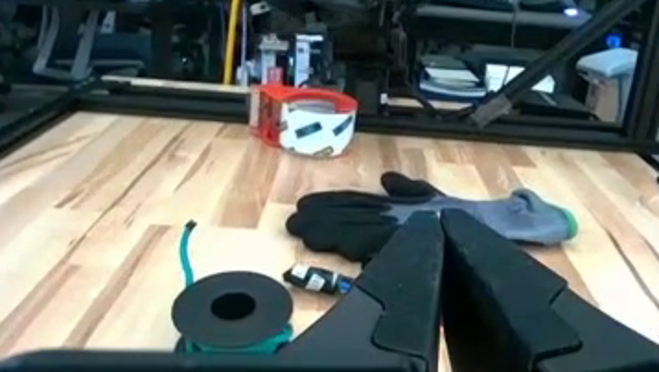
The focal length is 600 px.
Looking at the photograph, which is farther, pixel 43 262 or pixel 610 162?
pixel 610 162

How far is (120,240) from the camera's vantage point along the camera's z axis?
482 millimetres

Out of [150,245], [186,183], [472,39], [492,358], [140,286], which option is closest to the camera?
[492,358]

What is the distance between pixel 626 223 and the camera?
55.8cm

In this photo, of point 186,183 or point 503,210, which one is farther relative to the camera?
point 186,183

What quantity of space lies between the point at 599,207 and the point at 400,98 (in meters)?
0.344

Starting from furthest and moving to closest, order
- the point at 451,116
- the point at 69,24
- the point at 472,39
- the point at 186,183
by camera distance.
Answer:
the point at 69,24
the point at 472,39
the point at 451,116
the point at 186,183

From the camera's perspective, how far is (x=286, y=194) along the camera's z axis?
57.8 centimetres

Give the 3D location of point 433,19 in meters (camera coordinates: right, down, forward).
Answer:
(0.194, -0.311, 1.082)

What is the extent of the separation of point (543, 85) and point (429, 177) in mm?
308

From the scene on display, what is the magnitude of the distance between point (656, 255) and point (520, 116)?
1.083ft

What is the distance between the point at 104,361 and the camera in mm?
37

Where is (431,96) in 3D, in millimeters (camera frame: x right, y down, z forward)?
(176, -154, 1009)

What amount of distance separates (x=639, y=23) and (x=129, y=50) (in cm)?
265.9

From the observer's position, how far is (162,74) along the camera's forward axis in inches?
92.34

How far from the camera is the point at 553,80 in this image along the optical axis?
824 mm

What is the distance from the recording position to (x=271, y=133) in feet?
2.323

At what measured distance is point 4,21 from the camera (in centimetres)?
320.0

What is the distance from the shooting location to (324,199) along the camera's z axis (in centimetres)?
52.8

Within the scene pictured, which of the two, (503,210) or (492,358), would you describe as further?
(503,210)

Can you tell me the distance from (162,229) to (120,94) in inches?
14.40

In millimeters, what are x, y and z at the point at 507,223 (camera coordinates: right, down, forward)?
(154, 32, 513)

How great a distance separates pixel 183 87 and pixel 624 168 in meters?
0.623
